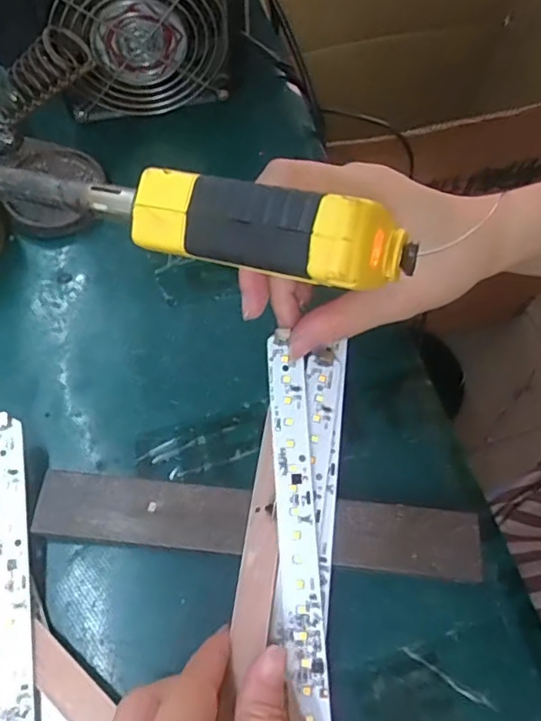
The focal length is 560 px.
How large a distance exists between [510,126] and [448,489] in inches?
17.91

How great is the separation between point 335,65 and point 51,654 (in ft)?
3.138

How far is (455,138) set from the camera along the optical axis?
583 millimetres

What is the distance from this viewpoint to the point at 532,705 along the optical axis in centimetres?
25.6

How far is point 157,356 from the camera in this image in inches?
12.79

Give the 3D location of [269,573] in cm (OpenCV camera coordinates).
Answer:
(-0.1, 9.3, 25.4)

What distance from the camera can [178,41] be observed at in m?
0.349

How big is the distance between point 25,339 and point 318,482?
187 mm

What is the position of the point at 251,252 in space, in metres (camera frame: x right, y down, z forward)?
(-0.006, -0.035, 0.181)

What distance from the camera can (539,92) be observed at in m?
1.127

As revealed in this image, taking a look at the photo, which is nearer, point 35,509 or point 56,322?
point 35,509

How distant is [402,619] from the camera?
0.886ft

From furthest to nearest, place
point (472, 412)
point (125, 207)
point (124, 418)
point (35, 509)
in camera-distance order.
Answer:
point (472, 412), point (124, 418), point (35, 509), point (125, 207)

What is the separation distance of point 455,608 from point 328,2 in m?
0.875

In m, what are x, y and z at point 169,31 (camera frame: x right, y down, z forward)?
(-0.064, -0.209, 0.341)

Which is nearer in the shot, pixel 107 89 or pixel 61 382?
pixel 61 382

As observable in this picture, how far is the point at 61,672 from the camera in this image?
24.9 centimetres

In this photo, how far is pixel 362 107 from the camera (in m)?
1.082

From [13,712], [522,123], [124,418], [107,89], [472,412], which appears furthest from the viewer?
[472,412]

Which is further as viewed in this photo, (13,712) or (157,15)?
(157,15)

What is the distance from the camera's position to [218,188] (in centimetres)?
18.2

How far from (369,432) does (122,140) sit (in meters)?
0.279

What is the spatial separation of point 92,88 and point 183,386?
22.0cm
